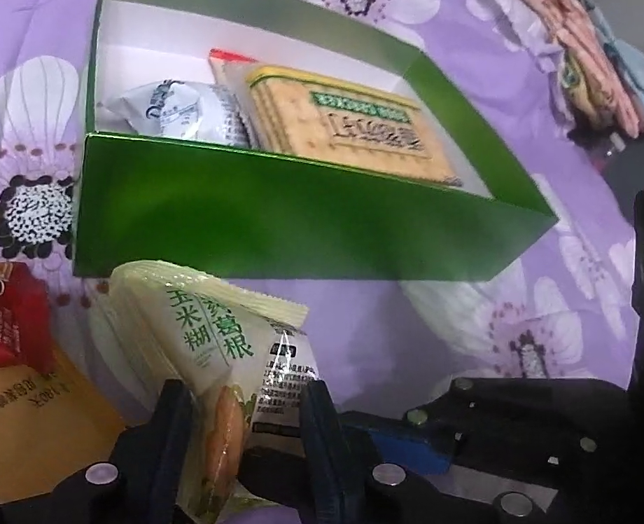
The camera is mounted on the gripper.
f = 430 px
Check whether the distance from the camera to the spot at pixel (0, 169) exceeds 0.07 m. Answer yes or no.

yes

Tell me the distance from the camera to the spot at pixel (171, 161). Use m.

0.118 m

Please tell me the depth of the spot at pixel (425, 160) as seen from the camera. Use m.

0.198 m

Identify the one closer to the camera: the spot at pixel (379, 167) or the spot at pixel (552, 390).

the spot at pixel (552, 390)

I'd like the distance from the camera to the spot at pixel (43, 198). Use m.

0.156 m

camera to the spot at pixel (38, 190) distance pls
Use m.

0.157 m

